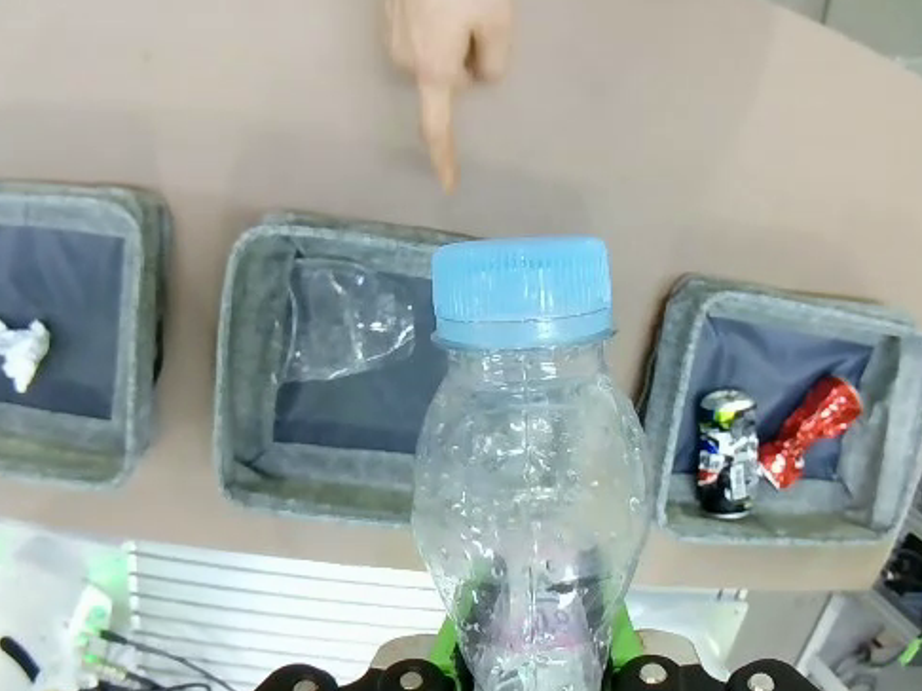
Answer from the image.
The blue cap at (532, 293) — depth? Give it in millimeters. Looks like 102 millimeters.
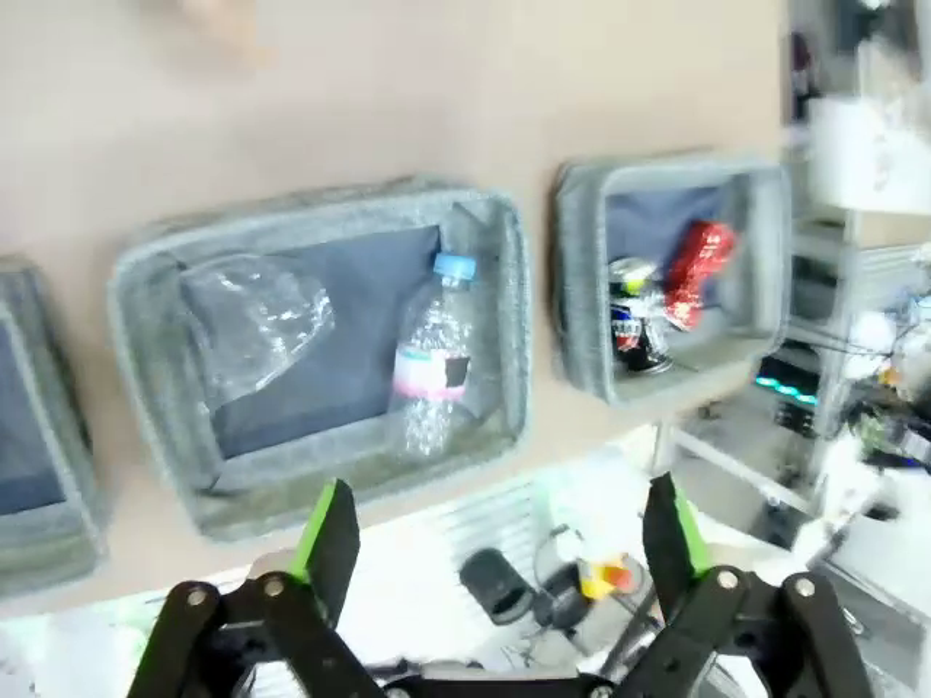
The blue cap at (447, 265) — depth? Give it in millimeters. Looks like 414 millimeters.
